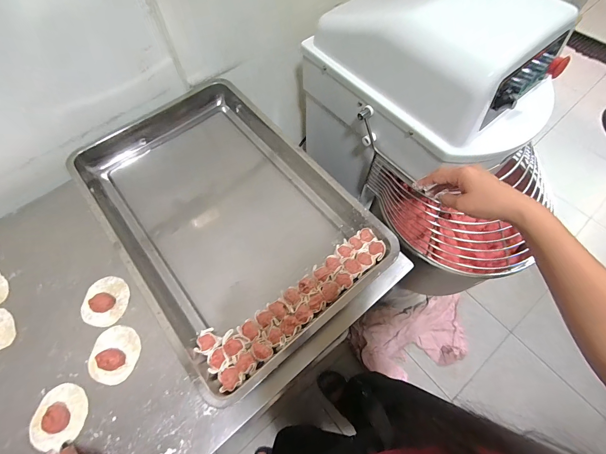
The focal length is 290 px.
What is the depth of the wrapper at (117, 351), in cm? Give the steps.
Opposite edges: (126, 325), (103, 384)
Actual size ~ 10.1 cm
Size in pixels = sqrt((126 - 103)**2 + (384 - 325)**2) = 63 px
Distance = focal length * actual size / size in pixels = 290 * 10.1 / 63 = 46.5 cm
